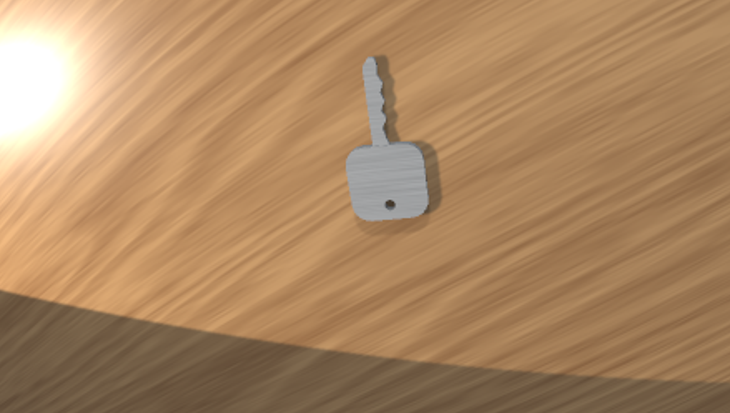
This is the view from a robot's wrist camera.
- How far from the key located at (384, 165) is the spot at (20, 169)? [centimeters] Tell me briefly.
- My estimate is 16.6 centimeters.
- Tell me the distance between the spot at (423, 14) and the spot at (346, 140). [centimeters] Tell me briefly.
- About 5.2 centimeters.
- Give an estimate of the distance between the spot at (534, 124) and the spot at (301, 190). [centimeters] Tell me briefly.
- 8.8 centimeters or so.
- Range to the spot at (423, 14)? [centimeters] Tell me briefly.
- The camera is 18.7 centimeters from the spot at (423, 14).
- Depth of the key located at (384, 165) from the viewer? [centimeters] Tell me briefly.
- Its depth is about 20.6 centimeters.
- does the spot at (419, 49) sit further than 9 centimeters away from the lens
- Yes
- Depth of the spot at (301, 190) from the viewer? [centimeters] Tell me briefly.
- Depth: 21.8 centimeters.
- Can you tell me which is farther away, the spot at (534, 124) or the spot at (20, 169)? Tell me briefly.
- Farther: the spot at (20, 169)
